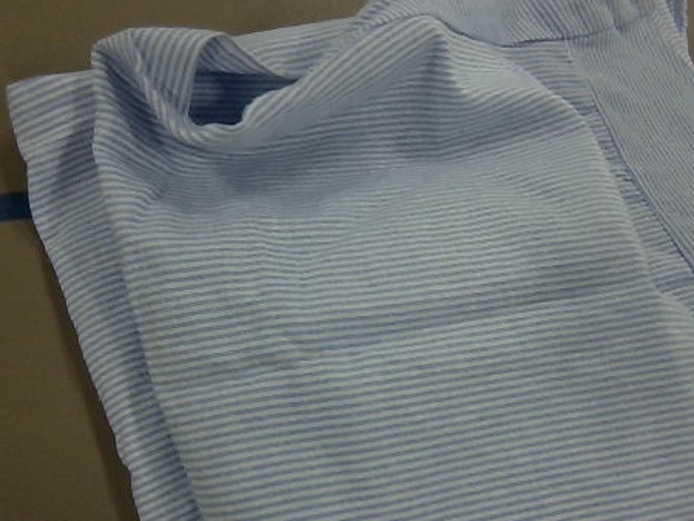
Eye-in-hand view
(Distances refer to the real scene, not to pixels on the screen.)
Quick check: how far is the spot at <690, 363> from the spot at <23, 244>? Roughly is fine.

roughly 24 cm

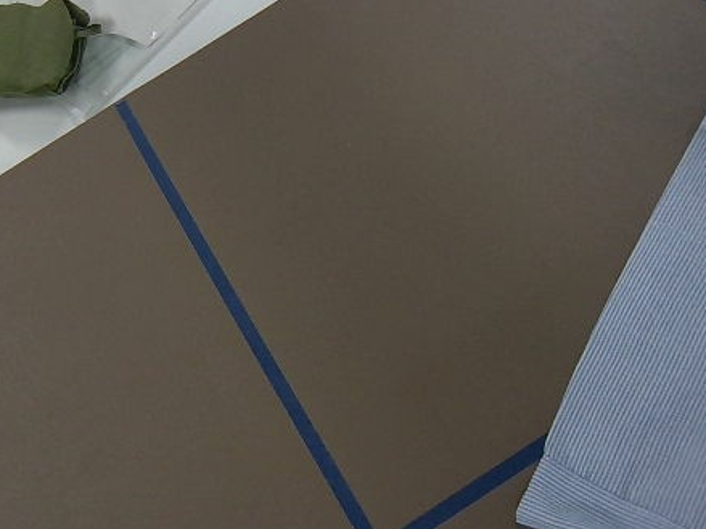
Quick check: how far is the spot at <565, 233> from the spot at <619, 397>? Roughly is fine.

roughly 11 cm

